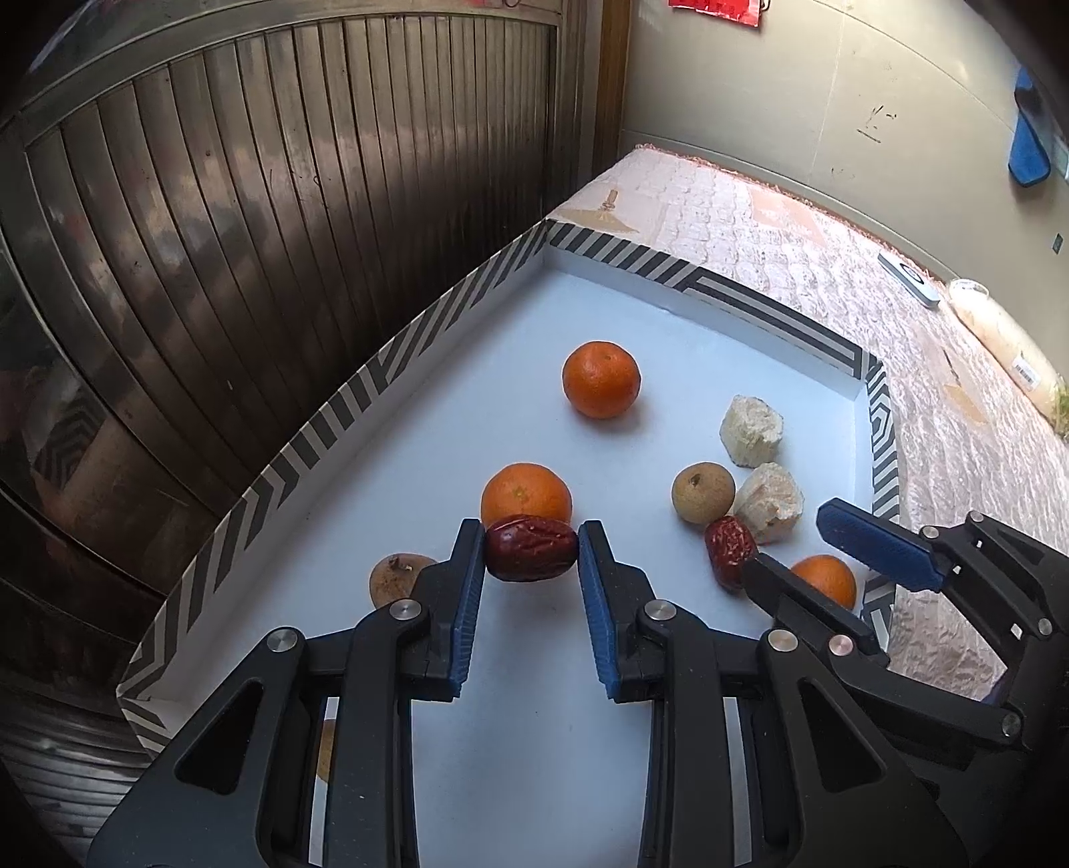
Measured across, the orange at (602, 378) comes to three centimetres.
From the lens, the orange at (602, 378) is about sixteen centimetres away.
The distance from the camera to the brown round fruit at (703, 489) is fourteen centimetres.
